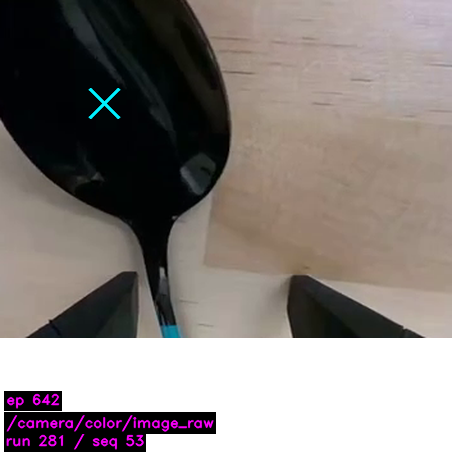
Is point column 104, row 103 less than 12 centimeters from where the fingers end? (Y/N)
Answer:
Y
